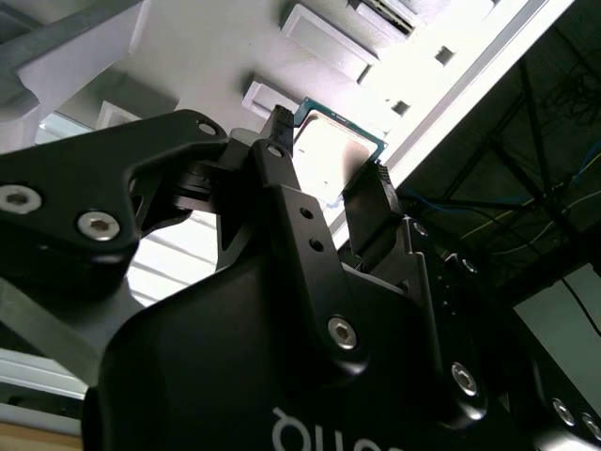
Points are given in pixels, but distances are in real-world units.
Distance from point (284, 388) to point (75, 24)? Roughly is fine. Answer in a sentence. As the crow flies, point (75, 24) to point (284, 388) is 157 millimeters.
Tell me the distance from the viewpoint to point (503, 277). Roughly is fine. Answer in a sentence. The depth of point (503, 277) is 1561 millimeters.
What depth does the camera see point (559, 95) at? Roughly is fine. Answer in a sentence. From the viewpoint of this photo, point (559, 95) is 1102 millimeters away.
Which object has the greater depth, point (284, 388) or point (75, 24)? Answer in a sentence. Between point (284, 388) and point (75, 24), the more distant from the lens is point (75, 24).
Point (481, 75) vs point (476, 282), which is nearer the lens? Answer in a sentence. Between point (476, 282) and point (481, 75), the nearer to the camera turns out to be point (476, 282).
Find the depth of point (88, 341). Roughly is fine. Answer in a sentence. Seen from the camera, point (88, 341) lies at a depth of 61 millimeters.
